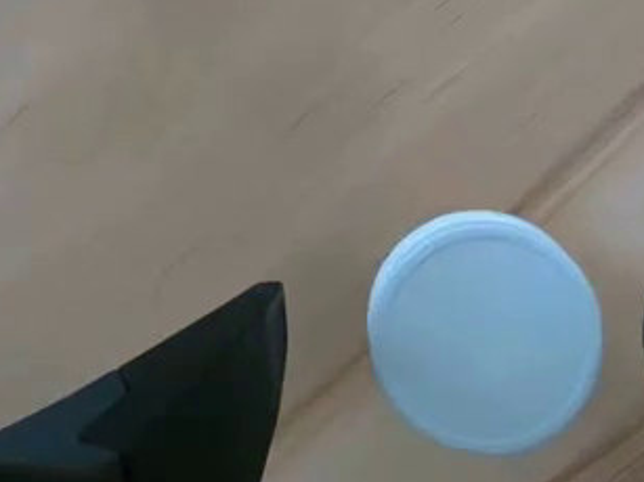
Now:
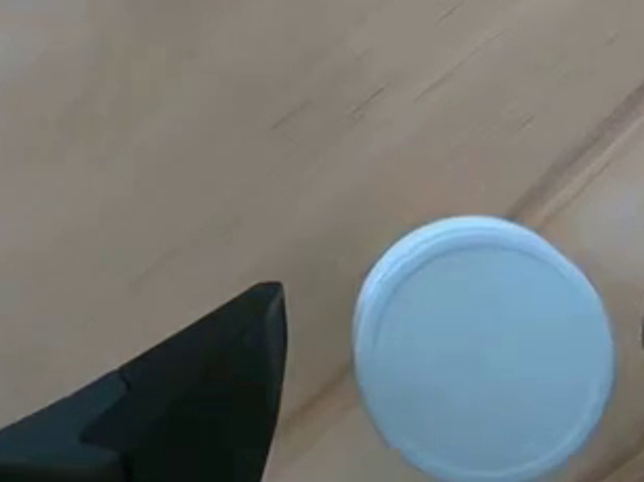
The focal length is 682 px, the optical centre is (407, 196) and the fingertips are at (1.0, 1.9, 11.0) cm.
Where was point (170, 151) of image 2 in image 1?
[192, 155]
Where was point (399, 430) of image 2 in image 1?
[411, 405]
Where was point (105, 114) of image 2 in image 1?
[132, 118]
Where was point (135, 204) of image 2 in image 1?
[158, 206]
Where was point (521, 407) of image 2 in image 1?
[519, 386]
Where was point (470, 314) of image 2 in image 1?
[472, 303]
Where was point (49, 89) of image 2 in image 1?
[79, 94]
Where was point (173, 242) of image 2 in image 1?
[193, 241]
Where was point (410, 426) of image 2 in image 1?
[419, 402]
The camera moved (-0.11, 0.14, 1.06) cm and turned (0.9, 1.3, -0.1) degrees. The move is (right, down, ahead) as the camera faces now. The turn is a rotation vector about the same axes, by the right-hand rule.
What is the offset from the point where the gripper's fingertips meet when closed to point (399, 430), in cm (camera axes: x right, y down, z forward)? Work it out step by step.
In image 1: (411, 405)
Lens distortion: small
With the camera's turn undone = (411, 405) rotated by (-0.9, -1.3, 0.1) degrees = (395, 417)
Parallax in y = 417 - 430 = -13 px
Pixels from centre = 417 - 196 = 221 px
Depth = (focal length * move down - pixels from centre * move ahead) / parallax = (682 * 0.14 - 221 * 1.06) / (-13) = (95.48 - 234.26) / (-13) = -138.78 / (-13) = 10.7 cm
Right of the camera = (x - centre x) * depth / focal length = (399 - 407) * 10.7 / 682 = -0.1 cm
Down from the camera = (y - centre y) * depth / focal length = (430 - 196) * 10.7 / 682 = 3.7 cm
Offset = (right, down, depth) - fingertips = (-0.1, 3.7, 10.7) - (1.0, 1.9, 11.0) = (-1.1, 1.8, -0.3) cm
Between the fingers? maybe
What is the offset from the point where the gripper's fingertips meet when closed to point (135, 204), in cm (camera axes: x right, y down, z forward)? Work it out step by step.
In image 1: (158, 206)
Lens distortion: small, but the parallax is too slight for a reliable depth
Estimated depth: about 16.8 cm
Right of the camera = (x - centre x) * depth / focal length = (135 - 407) * 16.8 / 682 = -6.7 cm
Down from the camera = (y - centre y) * depth / focal length = (204 - 196) * 16.8 / 682 = 0.2 cm
Offset = (right, down, depth) - fingertips = (-6.7, 0.2, 16.8) - (1.0, 1.9, 11.0) = (-7.7, -1.7, 5.8) cm
Between the fingers? no
